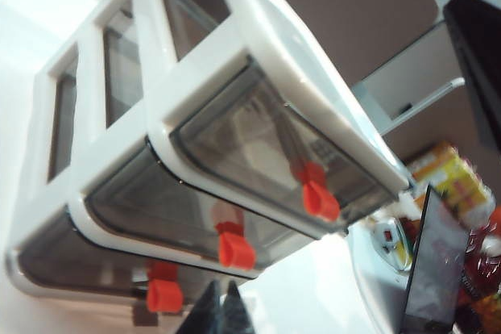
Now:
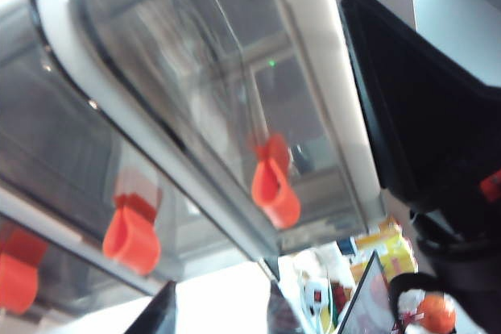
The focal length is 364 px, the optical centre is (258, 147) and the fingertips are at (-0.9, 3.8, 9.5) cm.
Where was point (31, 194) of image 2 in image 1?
[161, 240]
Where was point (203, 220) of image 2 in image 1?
[274, 224]
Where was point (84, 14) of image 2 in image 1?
[179, 141]
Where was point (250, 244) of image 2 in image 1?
[314, 231]
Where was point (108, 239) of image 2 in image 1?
[221, 256]
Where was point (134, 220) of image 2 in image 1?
[233, 239]
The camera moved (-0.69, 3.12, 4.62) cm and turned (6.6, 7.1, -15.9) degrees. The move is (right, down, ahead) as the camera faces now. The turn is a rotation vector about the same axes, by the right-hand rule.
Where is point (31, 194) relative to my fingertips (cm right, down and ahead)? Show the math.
In image 1: (161, 240)
Lens distortion: small
Without the rotation = (161, 240) rotated by (-6.6, -7.1, 15.9) degrees = (77, 252)
Shift in y = 252 - 194 = 58 px
Pixels from centre = 252 - 147 = 105 px
Depth = (focal length · move down - pixels from centre · move ahead) / shift = (364 · 3.12 - 105 · 4.62) / 58 = (1135.68 - 485.1) / 58 = 650.58 / 58 = 11.2 cm
Right of the camera = (x - centre x) · depth / focal length = (31 - 258) · 11.2 / 364 = -7.0 cm
Down from the camera = (y - centre y) · depth / focal length = (194 - 147) · 11.2 / 364 = 1.4 cm
Offset = (right, down, depth) - fingertips = (-7.0, 1.4, 11.2) - (-0.9, 3.8, 9.5) = (-6.1, -2.4, 1.7) cm
Between the fingers? no
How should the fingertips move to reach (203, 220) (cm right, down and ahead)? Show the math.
In image 1: (274, 224)
Lens distortion: small
Without the rotation = (274, 224) rotated by (-6.6, -7.1, 15.9) degrees = (201, 264)
Shift in y = 264 - 220 = 44 px
Pixels from centre = 264 - 147 = 117 px
Depth = (focal length · move down - pixels from centre · move ahead) / shift = (364 · 3.12 - 117 · 4.62) / 44 = (1135.68 - 540.54) / 44 = 595.14 / 44 = 13.5 cm
Right of the camera = (x - centre x) · depth / focal length = (203 - 258) · 13.5 / 364 = -2.0 cm
Down from the camera = (y - centre y) · depth / focal length = (220 - 147) · 13.5 / 364 = 2.7 cm
Offset = (right, down, depth) - fingertips = (-2.0, 2.7, 13.5) - (-0.9, 3.8, 9.5) = (-1.1, -1.1, 4.0) cm
Between the fingers? no
